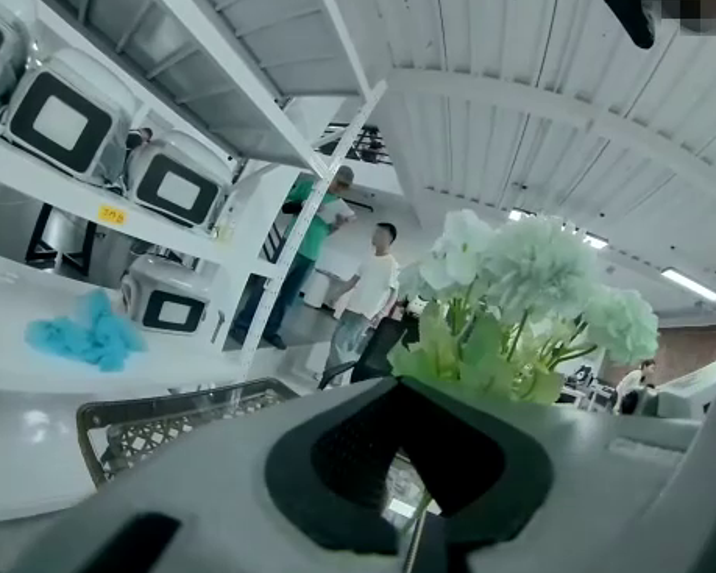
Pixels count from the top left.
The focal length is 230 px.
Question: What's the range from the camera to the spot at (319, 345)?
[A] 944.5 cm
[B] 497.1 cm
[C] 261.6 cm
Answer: C

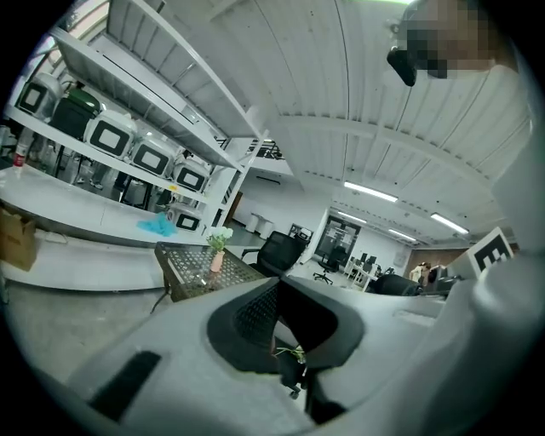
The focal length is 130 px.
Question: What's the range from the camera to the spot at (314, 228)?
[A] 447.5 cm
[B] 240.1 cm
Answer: A

